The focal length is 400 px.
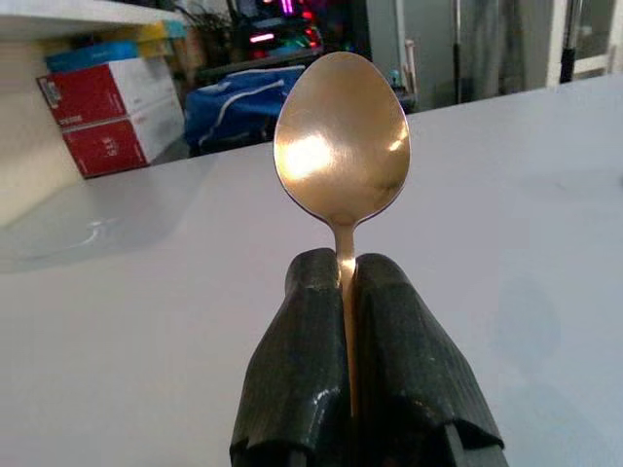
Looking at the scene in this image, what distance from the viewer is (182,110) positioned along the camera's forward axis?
1108 millimetres

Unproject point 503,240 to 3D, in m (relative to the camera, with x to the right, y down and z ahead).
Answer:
(0.161, 0.006, 0.336)

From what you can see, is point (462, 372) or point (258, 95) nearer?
point (462, 372)

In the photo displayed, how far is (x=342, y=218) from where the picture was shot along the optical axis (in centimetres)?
11.7

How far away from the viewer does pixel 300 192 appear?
120 mm

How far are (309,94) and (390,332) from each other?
8.7 centimetres

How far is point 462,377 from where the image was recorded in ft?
0.21

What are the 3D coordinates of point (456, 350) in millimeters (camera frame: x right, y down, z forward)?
(24, 20, 68)

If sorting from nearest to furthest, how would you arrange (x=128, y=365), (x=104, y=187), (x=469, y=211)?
(x=128, y=365) → (x=469, y=211) → (x=104, y=187)

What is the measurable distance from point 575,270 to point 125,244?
0.46m

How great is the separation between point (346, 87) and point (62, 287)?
40.6 centimetres

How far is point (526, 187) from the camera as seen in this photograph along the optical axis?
0.41 meters

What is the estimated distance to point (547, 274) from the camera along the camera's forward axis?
0.29 m

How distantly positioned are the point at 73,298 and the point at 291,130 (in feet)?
1.17

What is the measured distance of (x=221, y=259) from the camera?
40.0cm

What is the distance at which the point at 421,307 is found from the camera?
7.4 centimetres

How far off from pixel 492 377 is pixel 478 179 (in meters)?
0.29

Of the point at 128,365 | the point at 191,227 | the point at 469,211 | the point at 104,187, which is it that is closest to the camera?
the point at 128,365

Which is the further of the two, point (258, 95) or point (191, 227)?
point (258, 95)

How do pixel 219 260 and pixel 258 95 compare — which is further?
pixel 258 95

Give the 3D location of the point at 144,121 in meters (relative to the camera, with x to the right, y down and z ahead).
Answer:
(-0.374, -0.248, 0.869)

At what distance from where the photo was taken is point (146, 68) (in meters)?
0.93

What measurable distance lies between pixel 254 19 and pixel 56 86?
0.70 meters
